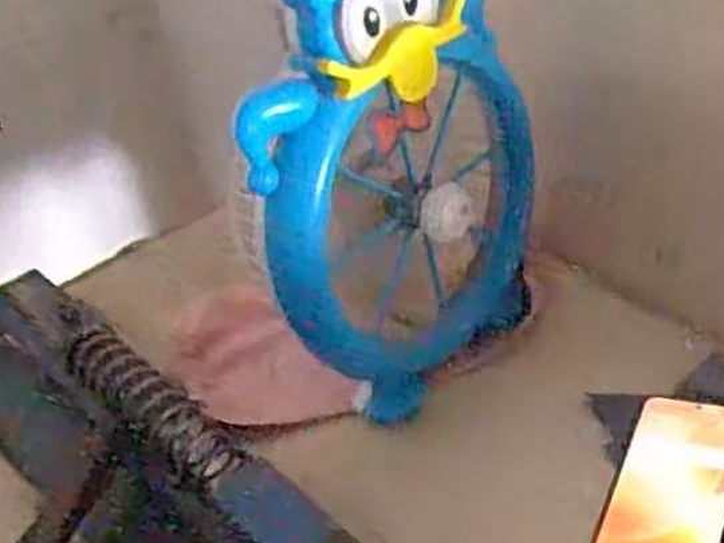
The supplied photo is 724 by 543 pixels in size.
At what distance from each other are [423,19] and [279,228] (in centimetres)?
14.9

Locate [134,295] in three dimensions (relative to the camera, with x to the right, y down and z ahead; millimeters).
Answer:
(-177, 22, 798)

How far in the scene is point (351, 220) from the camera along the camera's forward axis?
0.609 metres

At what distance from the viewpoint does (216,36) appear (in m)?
1.254

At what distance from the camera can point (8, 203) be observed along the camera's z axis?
114.4cm

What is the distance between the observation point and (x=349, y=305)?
2.051 ft

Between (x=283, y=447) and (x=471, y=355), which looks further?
(x=471, y=355)

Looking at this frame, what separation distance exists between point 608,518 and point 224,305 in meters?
0.365

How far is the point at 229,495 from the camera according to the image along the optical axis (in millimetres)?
460

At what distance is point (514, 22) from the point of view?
0.709 metres

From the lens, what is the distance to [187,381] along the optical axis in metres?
0.700

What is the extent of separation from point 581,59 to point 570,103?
0.033m

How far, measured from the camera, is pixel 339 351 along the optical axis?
2.065 ft

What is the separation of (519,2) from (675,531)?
1.295 feet

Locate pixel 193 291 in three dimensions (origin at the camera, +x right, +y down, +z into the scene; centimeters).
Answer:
(-13.3, 1.8, 80.4)

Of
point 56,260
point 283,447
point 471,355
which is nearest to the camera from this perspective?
point 283,447

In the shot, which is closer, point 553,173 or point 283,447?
point 283,447

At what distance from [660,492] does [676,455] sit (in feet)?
0.095

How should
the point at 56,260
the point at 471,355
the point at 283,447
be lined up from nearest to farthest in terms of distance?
the point at 283,447 < the point at 471,355 < the point at 56,260

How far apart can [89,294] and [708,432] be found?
49.3cm

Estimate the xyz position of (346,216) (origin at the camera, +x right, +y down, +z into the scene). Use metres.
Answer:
(-0.007, -0.033, 0.603)

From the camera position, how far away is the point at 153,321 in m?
0.757
